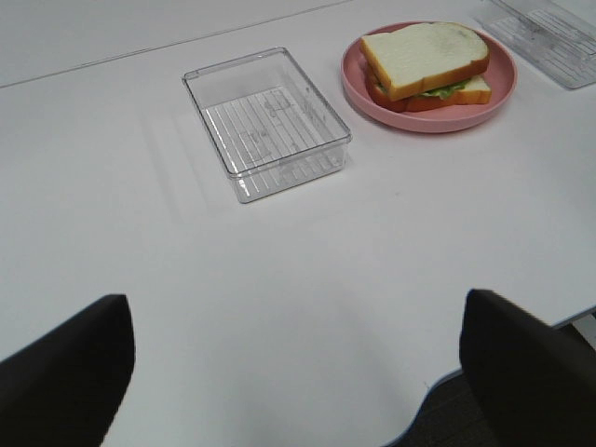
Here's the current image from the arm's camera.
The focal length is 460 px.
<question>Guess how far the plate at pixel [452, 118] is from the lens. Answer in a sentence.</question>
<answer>The range from the camera to the plate is 509 millimetres.</answer>
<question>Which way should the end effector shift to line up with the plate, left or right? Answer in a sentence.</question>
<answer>Measured against the claw, the plate lies right.</answer>
